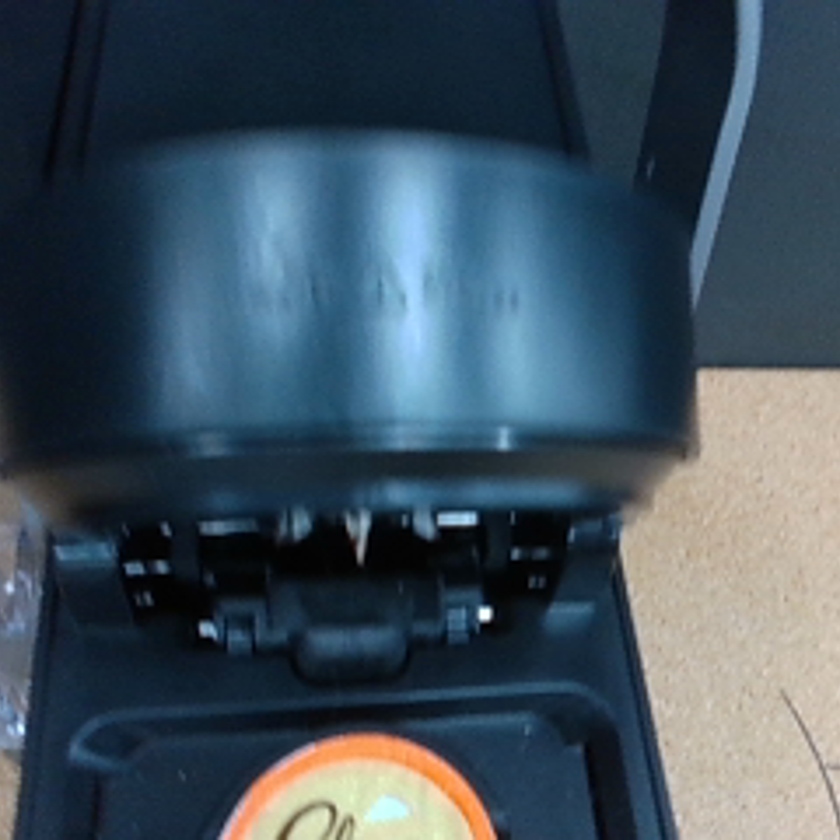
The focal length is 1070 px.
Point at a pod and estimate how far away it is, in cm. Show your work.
Position in the image: (355, 803)
Edge pixels: (250, 785), (470, 785)
Size in pixels = 470 - 250 = 220 px
True size ≈ 3.9 cm
Distance = focal length × true size / size in pixels = 1070 × 3.9 / 220 = 19.0 cm
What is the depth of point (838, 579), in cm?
55.5
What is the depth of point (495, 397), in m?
0.123
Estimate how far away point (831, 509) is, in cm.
57.9
